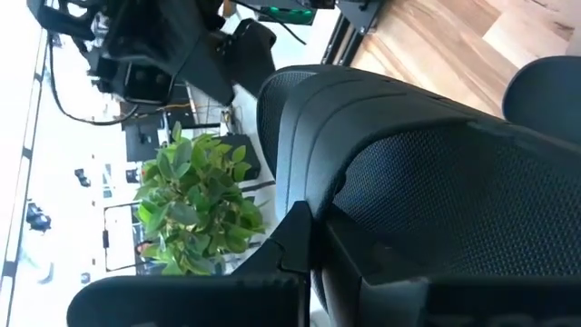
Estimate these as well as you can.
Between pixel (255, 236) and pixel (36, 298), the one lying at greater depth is pixel (36, 298).
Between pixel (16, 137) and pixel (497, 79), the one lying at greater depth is pixel (16, 137).
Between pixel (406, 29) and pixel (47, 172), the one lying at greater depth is pixel (47, 172).
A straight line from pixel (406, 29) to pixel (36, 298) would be 4.02 metres long.
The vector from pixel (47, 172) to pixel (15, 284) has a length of 1.23 metres.
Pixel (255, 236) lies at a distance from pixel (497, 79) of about 0.39 metres.
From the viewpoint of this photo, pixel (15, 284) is 2.90 metres away.
